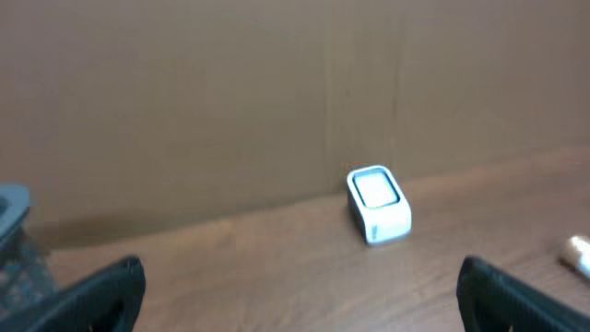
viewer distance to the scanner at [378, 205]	0.540m
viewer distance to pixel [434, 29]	0.531m
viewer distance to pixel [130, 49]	0.475m
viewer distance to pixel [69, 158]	0.549m
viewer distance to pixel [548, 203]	0.580m
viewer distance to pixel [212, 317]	0.468m
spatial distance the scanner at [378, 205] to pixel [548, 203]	0.349m
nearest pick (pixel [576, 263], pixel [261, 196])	Pixel [576, 263]
